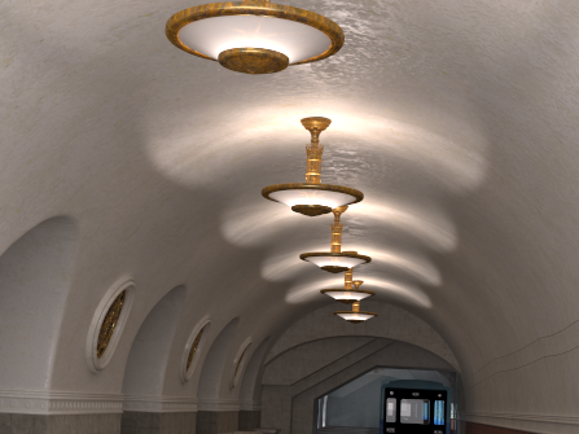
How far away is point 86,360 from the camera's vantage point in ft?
43.3

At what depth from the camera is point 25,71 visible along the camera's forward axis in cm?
786

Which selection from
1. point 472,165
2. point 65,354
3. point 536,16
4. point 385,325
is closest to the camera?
point 536,16

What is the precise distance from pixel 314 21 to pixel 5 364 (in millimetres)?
7072

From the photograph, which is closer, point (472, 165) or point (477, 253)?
point (472, 165)

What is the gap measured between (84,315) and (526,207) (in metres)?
4.98

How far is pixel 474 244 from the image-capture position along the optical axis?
14867 mm

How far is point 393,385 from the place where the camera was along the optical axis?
35071mm

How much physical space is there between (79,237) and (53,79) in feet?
10.9

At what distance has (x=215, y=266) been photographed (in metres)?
17.4

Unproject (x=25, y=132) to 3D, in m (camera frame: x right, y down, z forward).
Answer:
(-1.97, -0.62, 8.63)

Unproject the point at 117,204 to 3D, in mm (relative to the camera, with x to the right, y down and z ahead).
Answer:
(-1729, -126, 11551)

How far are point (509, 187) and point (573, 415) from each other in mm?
3211

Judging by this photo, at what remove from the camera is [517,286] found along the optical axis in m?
14.4

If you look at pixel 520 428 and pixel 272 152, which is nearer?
pixel 272 152

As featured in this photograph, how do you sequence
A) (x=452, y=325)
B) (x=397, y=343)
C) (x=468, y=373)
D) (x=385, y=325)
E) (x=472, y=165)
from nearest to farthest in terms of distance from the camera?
1. (x=472, y=165)
2. (x=452, y=325)
3. (x=468, y=373)
4. (x=385, y=325)
5. (x=397, y=343)

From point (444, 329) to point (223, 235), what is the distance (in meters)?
12.7

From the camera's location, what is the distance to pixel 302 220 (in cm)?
1722

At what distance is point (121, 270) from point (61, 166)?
12.2 feet

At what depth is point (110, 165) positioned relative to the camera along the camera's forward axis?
10.5m

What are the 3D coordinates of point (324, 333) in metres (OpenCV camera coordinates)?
(0.93, 3.09, 30.27)

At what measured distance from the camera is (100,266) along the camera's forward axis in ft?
40.8

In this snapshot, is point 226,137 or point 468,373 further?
point 468,373
